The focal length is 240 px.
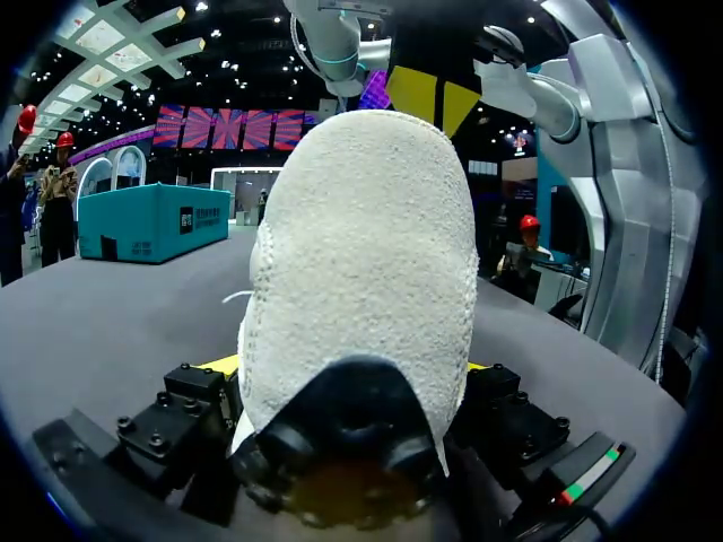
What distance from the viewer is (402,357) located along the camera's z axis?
49 mm

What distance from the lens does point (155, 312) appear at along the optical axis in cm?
17.5

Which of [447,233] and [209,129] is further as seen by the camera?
[209,129]

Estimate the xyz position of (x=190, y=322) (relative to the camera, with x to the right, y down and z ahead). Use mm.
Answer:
(-145, 46, 174)

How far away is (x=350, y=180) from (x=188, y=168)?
605.0 centimetres

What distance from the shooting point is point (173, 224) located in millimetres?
354

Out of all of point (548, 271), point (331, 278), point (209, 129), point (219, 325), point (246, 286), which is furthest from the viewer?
point (209, 129)

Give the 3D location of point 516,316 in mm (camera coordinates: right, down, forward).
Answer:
(210, 59, 251)

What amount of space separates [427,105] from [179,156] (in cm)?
617.6

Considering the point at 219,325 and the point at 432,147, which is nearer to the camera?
the point at 432,147

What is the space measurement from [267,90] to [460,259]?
630.8 centimetres

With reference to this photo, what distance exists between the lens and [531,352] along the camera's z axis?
0.167 meters

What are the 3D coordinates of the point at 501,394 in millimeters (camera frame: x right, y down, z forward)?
(50, 42, 61)

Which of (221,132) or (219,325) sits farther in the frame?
(221,132)

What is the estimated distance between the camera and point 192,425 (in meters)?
0.042

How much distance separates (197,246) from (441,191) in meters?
0.556

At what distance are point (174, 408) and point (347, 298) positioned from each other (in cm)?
6.2

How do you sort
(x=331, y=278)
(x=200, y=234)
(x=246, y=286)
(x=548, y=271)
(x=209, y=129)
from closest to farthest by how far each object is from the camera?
(x=331, y=278) → (x=246, y=286) → (x=200, y=234) → (x=548, y=271) → (x=209, y=129)

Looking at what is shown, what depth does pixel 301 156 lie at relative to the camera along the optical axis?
5.8 cm

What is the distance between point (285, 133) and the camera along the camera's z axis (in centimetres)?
482.2

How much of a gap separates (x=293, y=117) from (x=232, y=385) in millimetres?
6117

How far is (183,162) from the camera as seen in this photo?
13.340 ft

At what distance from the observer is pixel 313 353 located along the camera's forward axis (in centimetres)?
4.8
